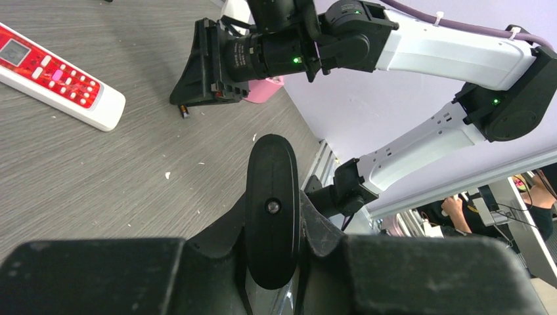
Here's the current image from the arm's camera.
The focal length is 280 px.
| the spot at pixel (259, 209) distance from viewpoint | 7.8 centimetres. |
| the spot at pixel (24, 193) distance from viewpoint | 23.7 centimetres. |
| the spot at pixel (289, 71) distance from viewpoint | 35.2 centimetres. |
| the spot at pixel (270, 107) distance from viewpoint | 67.9 centimetres. |
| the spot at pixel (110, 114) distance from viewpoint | 31.5 centimetres. |
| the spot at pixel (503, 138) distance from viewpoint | 39.2 centimetres. |
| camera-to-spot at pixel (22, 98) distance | 26.5 centimetres. |
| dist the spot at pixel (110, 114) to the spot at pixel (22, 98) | 7.4 centimetres. |
